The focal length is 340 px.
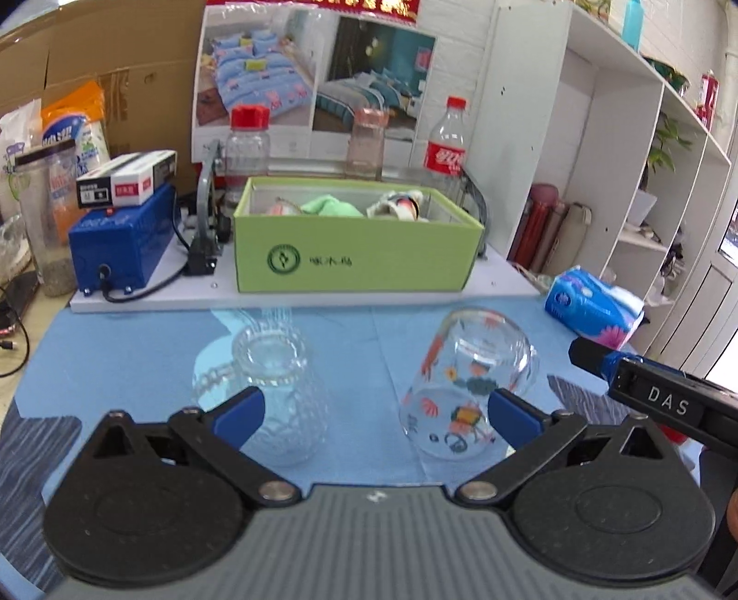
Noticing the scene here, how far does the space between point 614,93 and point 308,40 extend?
0.677 m

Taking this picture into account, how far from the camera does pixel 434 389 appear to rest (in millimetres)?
231

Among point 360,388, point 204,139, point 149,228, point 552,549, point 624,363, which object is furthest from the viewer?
point 204,139

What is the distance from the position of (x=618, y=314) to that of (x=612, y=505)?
0.433 meters

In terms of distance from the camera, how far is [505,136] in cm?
52.4

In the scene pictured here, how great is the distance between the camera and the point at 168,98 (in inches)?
16.03

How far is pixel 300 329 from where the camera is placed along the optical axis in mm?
343

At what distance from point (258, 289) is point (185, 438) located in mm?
297

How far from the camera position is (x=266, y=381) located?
0.635 ft

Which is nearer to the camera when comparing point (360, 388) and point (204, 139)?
point (360, 388)

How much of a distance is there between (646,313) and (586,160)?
0.748 metres

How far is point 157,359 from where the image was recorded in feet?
0.889

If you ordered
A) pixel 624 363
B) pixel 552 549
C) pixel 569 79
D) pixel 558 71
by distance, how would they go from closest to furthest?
pixel 552 549
pixel 624 363
pixel 558 71
pixel 569 79

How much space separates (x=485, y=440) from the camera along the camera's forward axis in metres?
0.246

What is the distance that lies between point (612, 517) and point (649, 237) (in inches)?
39.95

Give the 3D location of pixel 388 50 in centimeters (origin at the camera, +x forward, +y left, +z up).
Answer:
(47.1, -1.4, 44.2)

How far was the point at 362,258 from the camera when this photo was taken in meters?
0.367

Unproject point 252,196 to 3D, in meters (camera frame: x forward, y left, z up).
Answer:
(0.433, 0.174, 0.151)

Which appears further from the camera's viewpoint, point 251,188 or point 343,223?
point 251,188

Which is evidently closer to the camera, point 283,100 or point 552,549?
point 552,549

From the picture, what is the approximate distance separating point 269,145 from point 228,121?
0.120m

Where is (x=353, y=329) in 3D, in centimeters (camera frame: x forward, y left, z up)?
(35.8, 2.8, -2.4)

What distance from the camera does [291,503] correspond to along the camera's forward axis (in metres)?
0.056
